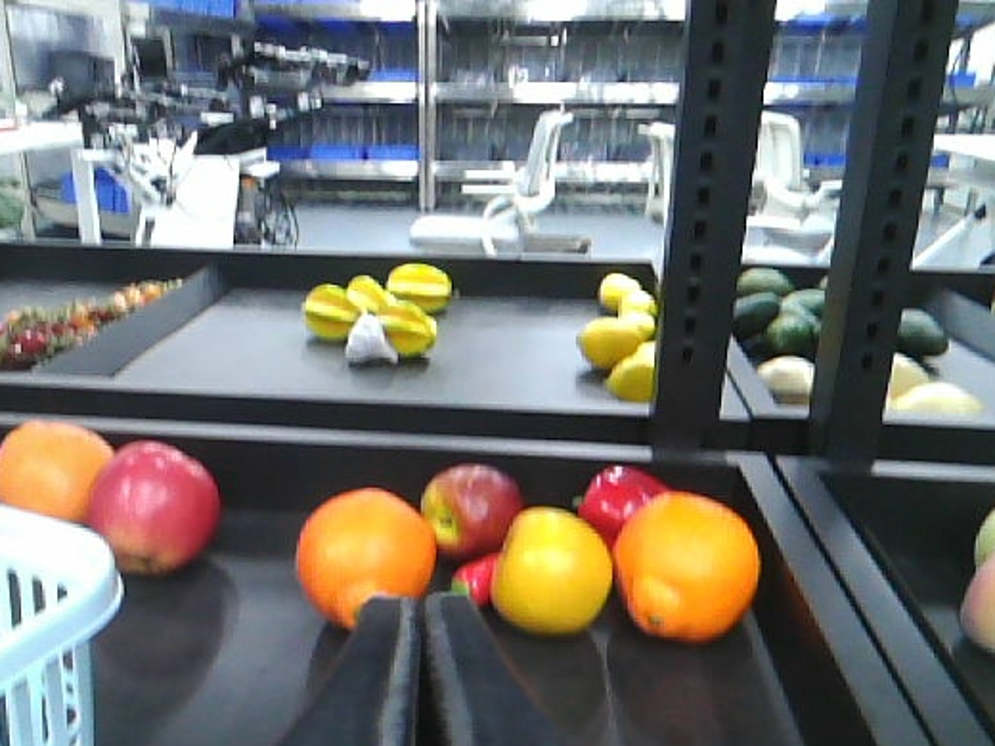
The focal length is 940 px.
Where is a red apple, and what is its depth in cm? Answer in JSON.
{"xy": [155, 502], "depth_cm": 67.2}
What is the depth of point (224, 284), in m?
1.577
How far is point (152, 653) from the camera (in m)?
0.617
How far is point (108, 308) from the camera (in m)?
1.377
